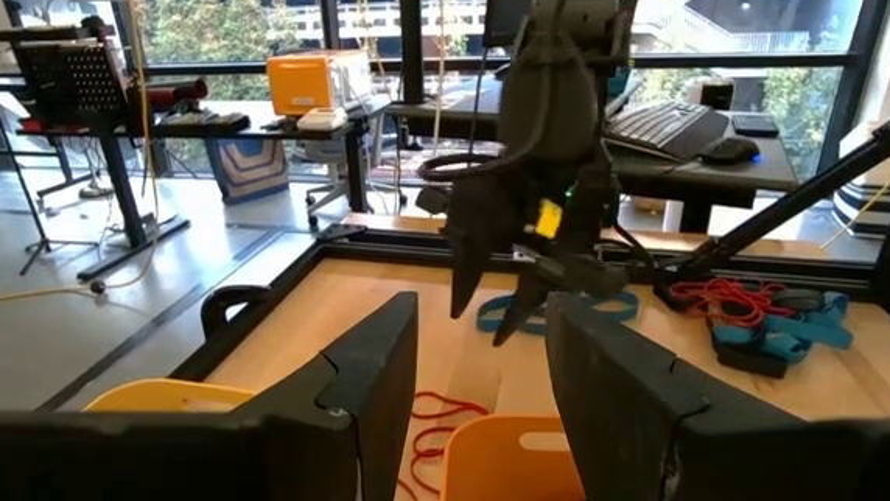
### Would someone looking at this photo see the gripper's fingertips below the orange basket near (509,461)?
No.

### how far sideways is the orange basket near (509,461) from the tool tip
That's 3.5 cm to the right.

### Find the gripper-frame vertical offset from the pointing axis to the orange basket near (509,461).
It's 20.6 cm down.

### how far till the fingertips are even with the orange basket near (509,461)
16.4 cm more.

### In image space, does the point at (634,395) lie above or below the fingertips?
The point at (634,395) appears below the fingertips in the shot.

